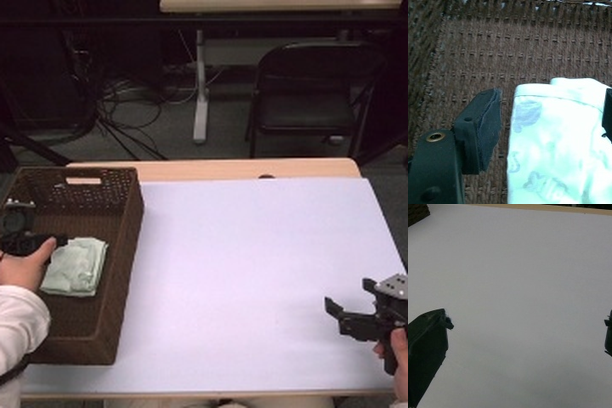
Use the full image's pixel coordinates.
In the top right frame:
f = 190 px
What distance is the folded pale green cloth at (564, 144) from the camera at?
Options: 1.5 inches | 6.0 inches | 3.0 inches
6.0 inches
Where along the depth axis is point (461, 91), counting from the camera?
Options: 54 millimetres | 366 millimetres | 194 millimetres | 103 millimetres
194 millimetres
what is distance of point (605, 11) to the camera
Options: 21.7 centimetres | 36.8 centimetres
21.7 centimetres
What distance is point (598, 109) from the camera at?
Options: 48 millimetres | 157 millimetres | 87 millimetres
157 millimetres
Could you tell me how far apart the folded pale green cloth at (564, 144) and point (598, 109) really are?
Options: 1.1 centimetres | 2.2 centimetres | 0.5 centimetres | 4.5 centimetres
4.5 centimetres
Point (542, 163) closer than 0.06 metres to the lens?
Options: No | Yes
No
